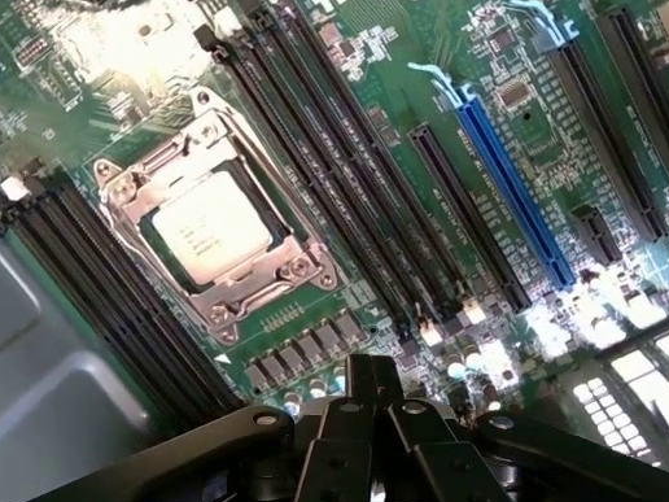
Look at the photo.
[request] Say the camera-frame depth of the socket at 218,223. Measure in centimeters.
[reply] approximately 22 cm
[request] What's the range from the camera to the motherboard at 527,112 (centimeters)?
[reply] approximately 20 cm
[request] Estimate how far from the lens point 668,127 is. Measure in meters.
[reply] approximately 0.19 m
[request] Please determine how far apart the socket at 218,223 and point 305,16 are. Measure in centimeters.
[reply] approximately 9 cm
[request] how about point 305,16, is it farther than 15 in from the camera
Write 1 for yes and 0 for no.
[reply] 0
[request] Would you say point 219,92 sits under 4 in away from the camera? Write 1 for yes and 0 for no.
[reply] 0
